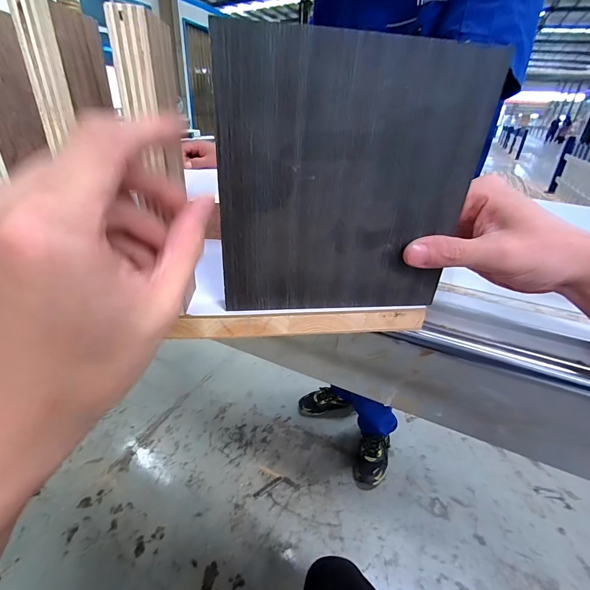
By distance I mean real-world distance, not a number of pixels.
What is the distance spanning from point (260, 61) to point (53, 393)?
0.176m

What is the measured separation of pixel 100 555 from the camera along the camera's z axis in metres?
0.816

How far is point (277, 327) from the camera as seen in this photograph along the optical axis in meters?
0.238

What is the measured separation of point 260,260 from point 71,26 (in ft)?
0.486

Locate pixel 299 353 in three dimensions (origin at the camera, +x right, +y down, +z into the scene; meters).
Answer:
(0.006, 0.075, 0.413)

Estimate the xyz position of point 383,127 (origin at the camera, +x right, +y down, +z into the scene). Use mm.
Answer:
(50, -95, 181)

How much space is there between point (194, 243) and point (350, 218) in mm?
103

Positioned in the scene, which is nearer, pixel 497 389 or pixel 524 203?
pixel 524 203

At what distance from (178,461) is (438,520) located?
31.91 inches

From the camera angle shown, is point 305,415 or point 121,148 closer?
point 121,148

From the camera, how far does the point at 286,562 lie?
82.8 cm

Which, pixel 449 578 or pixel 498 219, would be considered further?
pixel 449 578

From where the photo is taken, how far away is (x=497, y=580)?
0.794 m

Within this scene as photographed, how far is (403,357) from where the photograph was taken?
338 mm

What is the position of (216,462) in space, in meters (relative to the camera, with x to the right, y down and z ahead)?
(-0.257, 0.549, 1.043)

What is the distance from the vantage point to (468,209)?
0.230 m

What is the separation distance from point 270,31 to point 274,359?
0.351 meters

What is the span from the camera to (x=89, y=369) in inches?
4.85

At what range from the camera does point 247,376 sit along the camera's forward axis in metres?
1.321

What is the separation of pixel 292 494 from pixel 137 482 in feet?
1.578

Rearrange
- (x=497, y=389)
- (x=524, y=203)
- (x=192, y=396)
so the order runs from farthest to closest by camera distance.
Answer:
(x=192, y=396), (x=497, y=389), (x=524, y=203)

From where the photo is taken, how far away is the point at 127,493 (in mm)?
962

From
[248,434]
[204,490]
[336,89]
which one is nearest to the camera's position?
[336,89]
